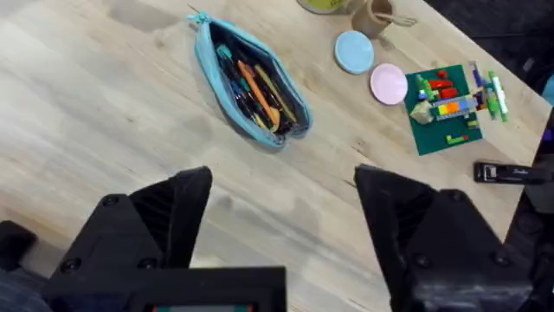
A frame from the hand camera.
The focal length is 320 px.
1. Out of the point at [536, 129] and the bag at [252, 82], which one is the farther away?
point at [536, 129]
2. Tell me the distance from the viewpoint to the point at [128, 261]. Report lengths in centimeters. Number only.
10.9
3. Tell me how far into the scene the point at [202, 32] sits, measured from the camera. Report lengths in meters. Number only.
0.454
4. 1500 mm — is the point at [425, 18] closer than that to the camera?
yes
